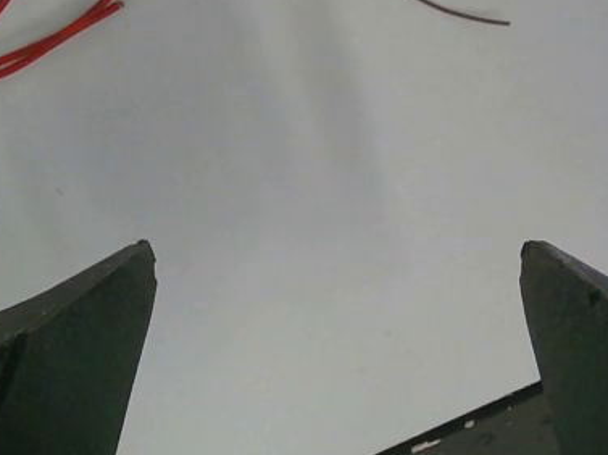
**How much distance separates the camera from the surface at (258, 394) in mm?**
In camera coordinates, the surface at (258, 394) has a depth of 302 mm.

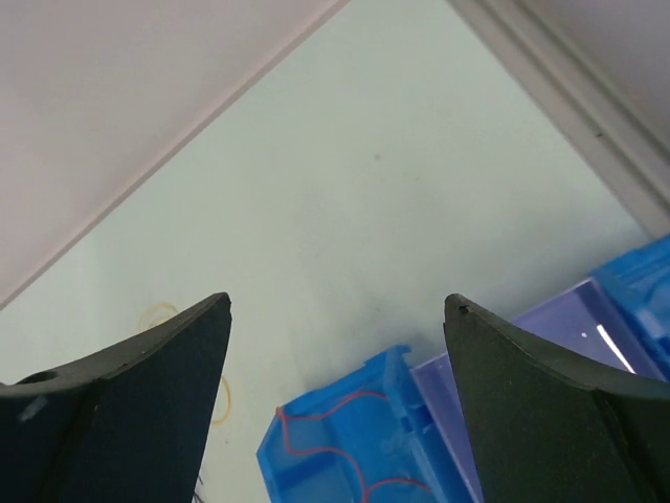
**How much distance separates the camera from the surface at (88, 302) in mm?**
In camera coordinates, the surface at (88, 302) has a depth of 717 mm.

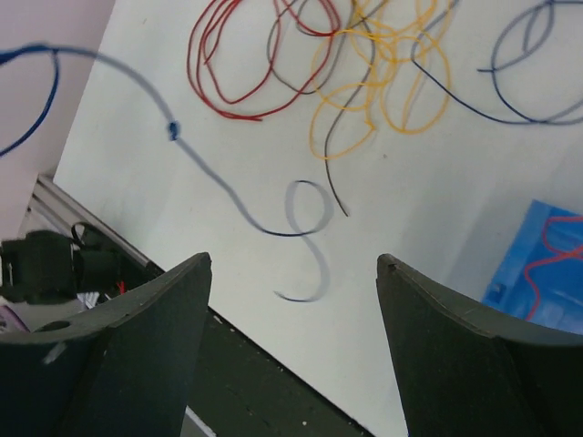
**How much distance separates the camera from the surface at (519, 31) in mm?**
In camera coordinates, the surface at (519, 31) has a depth of 308 mm.

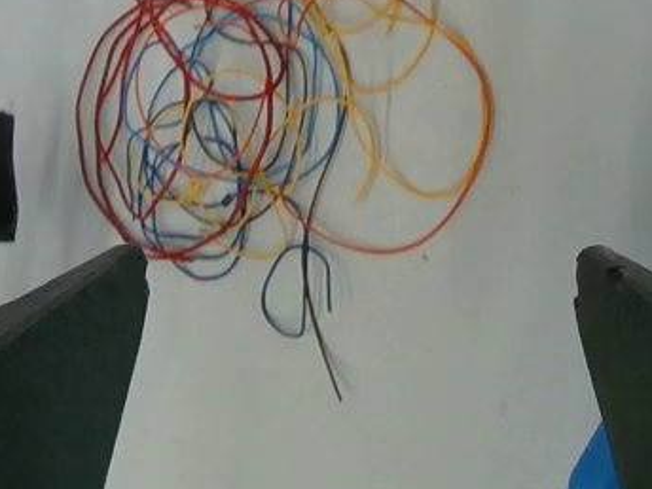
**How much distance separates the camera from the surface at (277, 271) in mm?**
In camera coordinates, the surface at (277, 271) has a depth of 444 mm.

